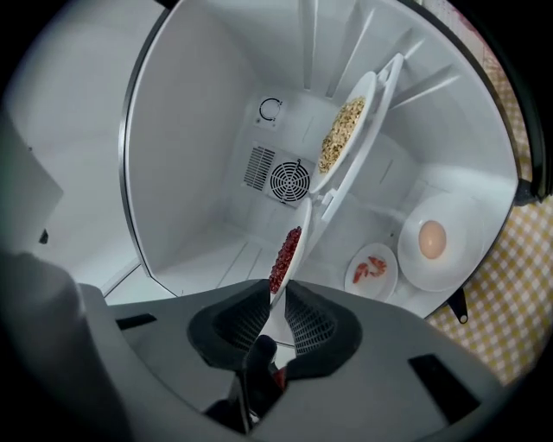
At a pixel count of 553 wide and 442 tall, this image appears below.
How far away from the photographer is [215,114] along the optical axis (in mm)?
156

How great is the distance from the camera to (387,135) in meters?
0.181

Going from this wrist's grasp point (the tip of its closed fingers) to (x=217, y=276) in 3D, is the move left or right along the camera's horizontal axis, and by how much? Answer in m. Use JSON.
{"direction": "left", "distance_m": 0.103}

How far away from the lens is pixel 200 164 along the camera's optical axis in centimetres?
18.5

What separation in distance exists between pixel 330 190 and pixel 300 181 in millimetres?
147

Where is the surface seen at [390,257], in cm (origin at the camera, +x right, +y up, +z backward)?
(21.7, -7.9, -20.2)

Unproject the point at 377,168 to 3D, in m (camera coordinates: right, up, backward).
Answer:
(0.198, 0.096, -0.216)

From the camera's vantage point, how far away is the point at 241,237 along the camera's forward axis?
0.326m

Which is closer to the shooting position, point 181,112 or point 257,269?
point 181,112

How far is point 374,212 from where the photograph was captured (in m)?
0.252

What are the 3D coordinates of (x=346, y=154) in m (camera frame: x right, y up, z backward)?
(0.045, 0.042, -0.076)

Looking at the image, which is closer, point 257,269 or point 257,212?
point 257,269

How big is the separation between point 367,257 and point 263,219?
10.33 inches

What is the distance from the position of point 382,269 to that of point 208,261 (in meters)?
0.346

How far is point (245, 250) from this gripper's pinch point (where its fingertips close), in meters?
0.202

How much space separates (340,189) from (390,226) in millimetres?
264

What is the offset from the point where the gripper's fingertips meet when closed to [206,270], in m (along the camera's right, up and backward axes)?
(-0.124, -0.047, -0.108)

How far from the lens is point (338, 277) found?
316mm

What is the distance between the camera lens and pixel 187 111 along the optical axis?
0.113 m

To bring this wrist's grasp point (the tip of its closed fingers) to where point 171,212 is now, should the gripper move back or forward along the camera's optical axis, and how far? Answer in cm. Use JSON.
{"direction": "forward", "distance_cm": 5.8}

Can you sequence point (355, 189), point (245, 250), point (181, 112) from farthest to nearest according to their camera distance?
point (245, 250) > point (355, 189) > point (181, 112)

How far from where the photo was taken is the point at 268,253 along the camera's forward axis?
31.4 cm

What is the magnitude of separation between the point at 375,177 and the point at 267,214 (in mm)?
248

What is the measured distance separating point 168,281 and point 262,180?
0.853 ft

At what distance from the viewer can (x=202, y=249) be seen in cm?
24.8

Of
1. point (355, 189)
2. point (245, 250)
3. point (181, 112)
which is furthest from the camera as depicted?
point (245, 250)

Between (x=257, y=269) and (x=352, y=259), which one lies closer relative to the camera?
(x=257, y=269)
